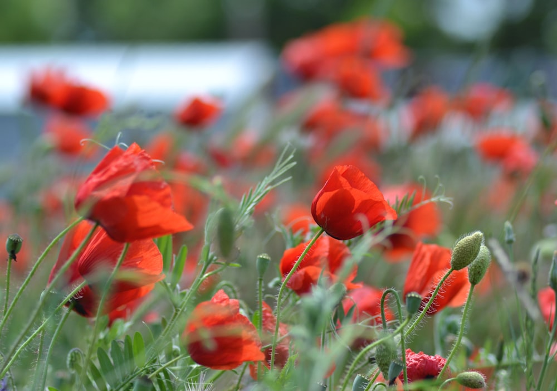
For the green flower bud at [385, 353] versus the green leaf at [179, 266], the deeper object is the green leaf.
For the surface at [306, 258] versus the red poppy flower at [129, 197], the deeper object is the surface at [306, 258].
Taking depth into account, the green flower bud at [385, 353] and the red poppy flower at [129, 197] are 13 cm apart.
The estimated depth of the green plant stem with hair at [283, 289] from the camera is 51 cm.
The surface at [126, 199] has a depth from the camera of 46 cm.
